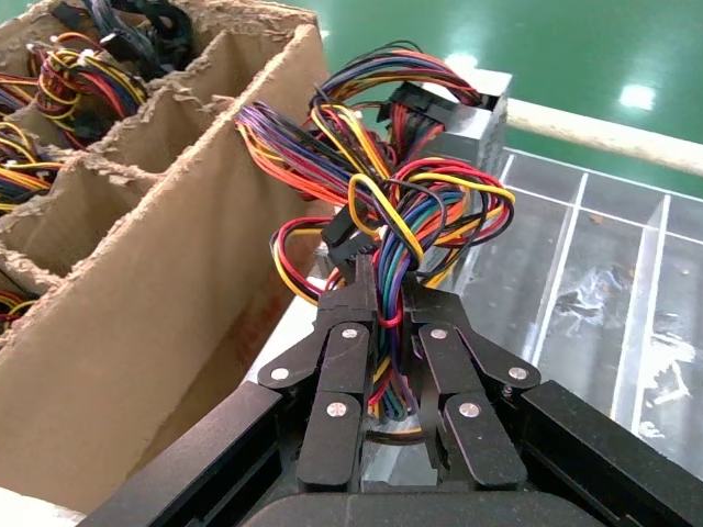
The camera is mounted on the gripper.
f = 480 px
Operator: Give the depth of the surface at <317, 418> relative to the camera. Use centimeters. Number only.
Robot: 8.7
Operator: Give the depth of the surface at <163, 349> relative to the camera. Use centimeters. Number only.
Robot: 32.1
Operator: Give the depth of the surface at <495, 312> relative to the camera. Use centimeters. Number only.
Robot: 42.1
